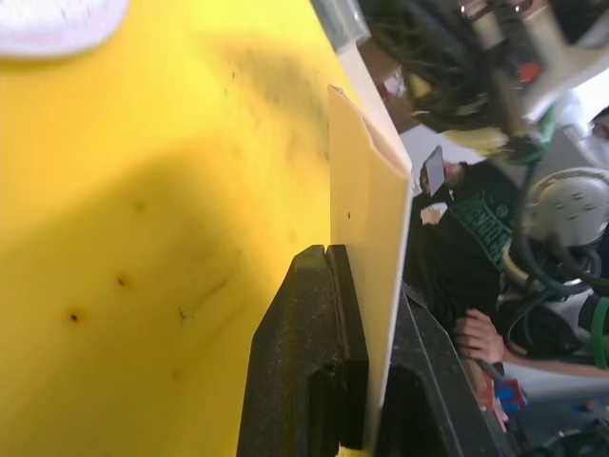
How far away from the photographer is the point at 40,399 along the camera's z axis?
76mm

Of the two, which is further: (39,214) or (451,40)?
(451,40)

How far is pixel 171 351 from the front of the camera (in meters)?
0.104

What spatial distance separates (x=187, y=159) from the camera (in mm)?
140

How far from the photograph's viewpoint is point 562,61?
16.5 centimetres

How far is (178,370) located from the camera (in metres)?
0.103

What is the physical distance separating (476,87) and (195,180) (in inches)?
5.23

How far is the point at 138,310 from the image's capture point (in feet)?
0.330

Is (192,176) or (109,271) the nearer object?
(109,271)

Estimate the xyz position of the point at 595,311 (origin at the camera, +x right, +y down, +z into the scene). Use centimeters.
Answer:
(23.2, 6.8, 29.4)

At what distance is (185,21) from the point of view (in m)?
0.175

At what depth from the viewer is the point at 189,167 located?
140mm

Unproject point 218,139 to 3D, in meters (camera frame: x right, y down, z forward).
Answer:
(-0.037, -0.038, 0.163)

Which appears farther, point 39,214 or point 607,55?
point 607,55

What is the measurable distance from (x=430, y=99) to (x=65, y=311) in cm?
17.7

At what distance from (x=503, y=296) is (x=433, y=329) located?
12.28 inches

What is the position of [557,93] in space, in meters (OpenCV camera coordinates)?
(0.120, -0.062, 0.174)

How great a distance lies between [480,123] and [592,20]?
0.058m

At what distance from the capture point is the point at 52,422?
0.251 ft

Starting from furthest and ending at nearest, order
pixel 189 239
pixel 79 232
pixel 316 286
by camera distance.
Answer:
1. pixel 189 239
2. pixel 79 232
3. pixel 316 286

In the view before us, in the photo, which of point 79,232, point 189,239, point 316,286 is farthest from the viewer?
point 189,239

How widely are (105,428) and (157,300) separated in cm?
3.4

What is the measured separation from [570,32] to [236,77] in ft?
0.500
